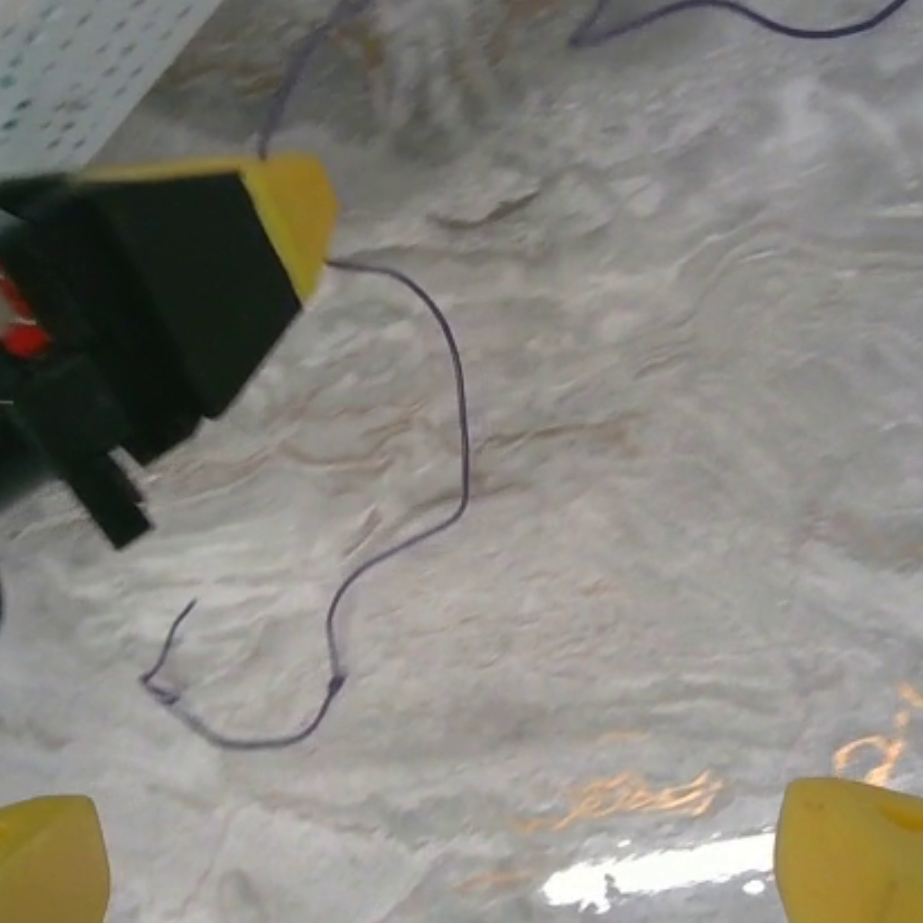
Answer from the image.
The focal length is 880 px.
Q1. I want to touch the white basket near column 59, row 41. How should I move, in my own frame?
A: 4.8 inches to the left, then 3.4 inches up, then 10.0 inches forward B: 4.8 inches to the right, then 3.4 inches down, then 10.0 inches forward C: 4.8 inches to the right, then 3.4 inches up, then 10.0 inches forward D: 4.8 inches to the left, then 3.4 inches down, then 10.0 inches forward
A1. A

